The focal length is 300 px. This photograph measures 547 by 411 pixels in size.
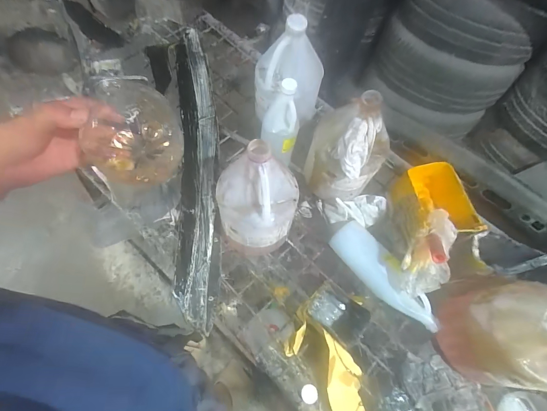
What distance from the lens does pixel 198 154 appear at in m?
0.734

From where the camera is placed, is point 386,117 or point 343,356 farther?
point 386,117

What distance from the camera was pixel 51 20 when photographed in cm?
51.8

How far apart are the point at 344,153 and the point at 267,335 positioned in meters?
0.384

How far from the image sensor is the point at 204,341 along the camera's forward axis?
49.11 inches

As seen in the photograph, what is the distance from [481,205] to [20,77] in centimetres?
163.2

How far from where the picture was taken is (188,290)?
1.980 feet

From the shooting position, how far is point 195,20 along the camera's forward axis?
36.98 inches

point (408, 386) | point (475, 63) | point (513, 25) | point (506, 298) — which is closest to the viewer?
point (506, 298)

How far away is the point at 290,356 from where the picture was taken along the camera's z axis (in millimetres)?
581

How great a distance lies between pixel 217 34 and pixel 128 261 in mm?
1013

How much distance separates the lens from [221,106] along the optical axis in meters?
0.863

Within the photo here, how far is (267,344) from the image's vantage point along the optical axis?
60.1 cm

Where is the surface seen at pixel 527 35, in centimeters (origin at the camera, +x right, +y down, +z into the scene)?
(93.1, -62.7, 115.1)

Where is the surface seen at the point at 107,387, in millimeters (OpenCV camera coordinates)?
(-169, 184, 304)

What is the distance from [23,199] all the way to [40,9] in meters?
1.295

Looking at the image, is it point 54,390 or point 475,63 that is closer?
point 54,390

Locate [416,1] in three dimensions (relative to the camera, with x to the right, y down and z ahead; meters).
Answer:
(0.578, -0.828, 1.255)

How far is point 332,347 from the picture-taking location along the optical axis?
0.550 m

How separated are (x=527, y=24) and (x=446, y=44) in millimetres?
276

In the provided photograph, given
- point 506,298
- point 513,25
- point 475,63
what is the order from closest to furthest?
point 506,298 → point 513,25 → point 475,63

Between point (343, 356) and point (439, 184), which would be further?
point (439, 184)

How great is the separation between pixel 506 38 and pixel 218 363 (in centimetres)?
173.1
